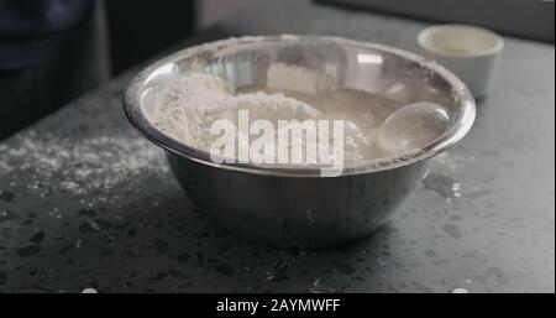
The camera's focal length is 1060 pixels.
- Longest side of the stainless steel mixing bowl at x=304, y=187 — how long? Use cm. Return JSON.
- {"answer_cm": 23.6}
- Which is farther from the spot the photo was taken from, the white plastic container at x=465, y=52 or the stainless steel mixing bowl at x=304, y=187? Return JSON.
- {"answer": "white plastic container"}
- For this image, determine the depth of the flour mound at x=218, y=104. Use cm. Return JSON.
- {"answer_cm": 82.7}
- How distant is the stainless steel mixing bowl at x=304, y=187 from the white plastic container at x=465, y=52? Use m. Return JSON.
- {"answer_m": 0.404}
